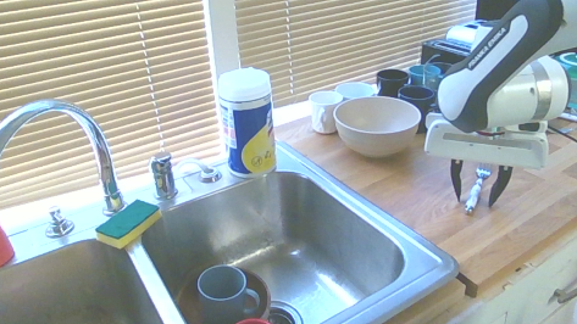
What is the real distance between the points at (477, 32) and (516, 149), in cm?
21.6
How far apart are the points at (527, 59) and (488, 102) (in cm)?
9.7
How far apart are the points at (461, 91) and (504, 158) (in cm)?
24.9
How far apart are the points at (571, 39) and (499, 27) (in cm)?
8.1
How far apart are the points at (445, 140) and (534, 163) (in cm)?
14.6
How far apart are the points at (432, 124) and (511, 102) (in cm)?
20.0
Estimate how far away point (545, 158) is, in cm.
80.2
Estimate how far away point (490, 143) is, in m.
0.828
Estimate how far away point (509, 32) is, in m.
0.567
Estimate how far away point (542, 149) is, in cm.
79.5
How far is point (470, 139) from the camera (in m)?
0.838
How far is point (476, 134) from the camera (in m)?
0.818
